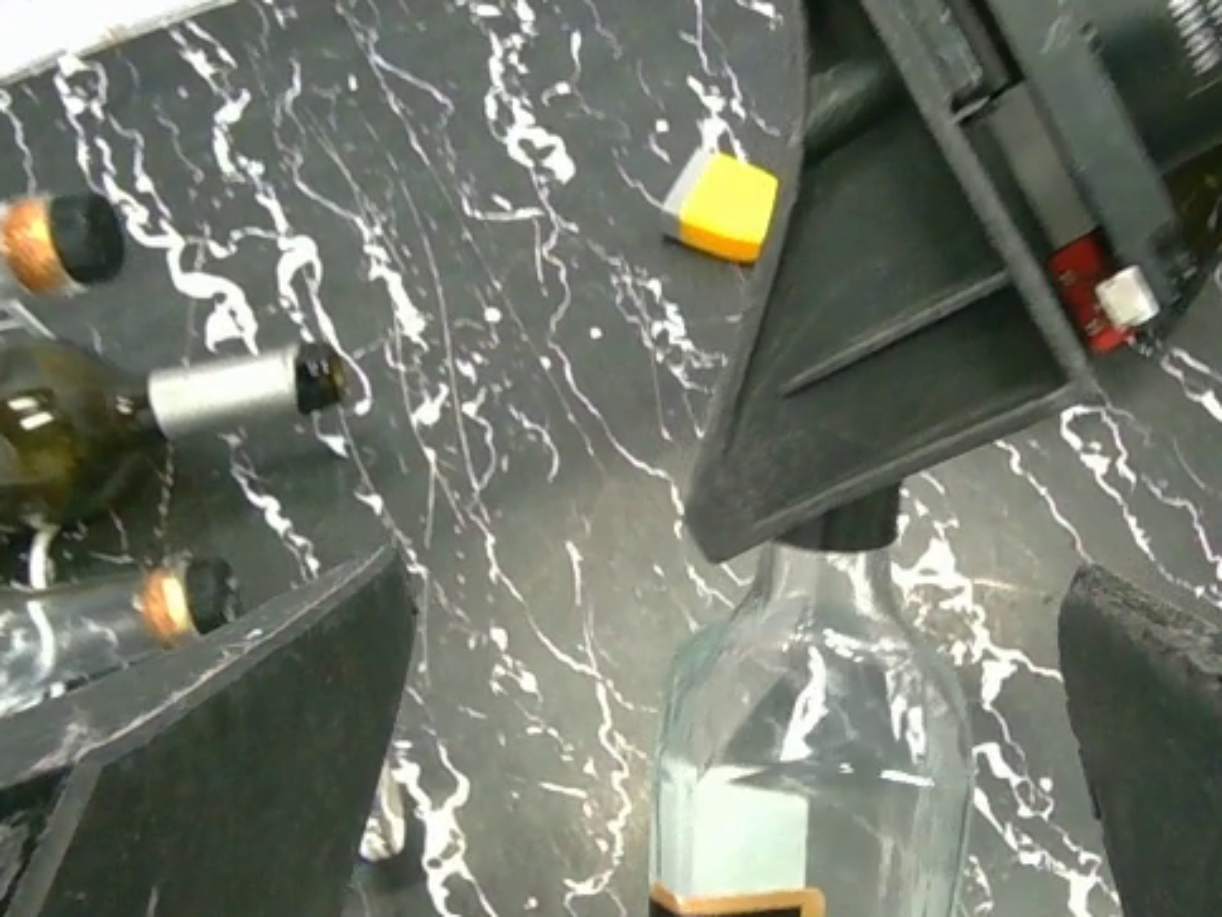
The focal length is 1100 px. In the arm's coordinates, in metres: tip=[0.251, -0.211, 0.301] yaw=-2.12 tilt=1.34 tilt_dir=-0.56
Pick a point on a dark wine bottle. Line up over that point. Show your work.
Dark wine bottle: pixel (31, 438)
Spot straight below the gripper: (701, 841)
Offset right in the picture ≈ -0.257 m
Offset up in the picture ≈ 0.134 m
Picture right, in the arm's axes = (cos(yaw), sin(yaw)) = (cos(-2.12), sin(-2.12)) = (-0.522, -0.853)
Picture up, in the arm's axes = (-sin(yaw), cos(yaw)) = (0.853, -0.522)
Move = offset right × picture right + offset up × picture up = -0.257 × (-0.522, -0.853) + 0.134 × (0.853, -0.522) = (0.248, 0.149) m
Target = tip + move = (0.251, -0.211) + (0.248, 0.149) = (0.499, -0.062) m
Length of the move = √(0.248² + 0.149²) = 0.289 m
Lined up before moving (within 0.02 m)? 0.289 ≥ 0.02, so no
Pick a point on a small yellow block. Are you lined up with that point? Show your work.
Small yellow block: pixel (715, 210)
Spot straight below the gripper: (701, 841)
Offset right in the picture ≈ 0.001 m
Offset up in the picture ≈ 0.276 m
Picture right, in the arm's axes = (cos(yaw), sin(yaw)) = (cos(-2.12), sin(-2.12)) = (-0.522, -0.853)
Picture up, in the arm's axes = (-sin(yaw), cos(yaw)) = (0.853, -0.522)
Move = offset right × picture right + offset up × picture up = 0.001 × (-0.522, -0.853) + 0.276 × (0.853, -0.522) = (0.235, -0.145) m
Target = tip + move = (0.251, -0.211) + (0.235, -0.145) = (0.486, -0.356) m
Length of the move = √(0.235² + (-0.145)²) = 0.276 m
Lined up (within 0.02 m)? 0.276 ≥ 0.02, so no
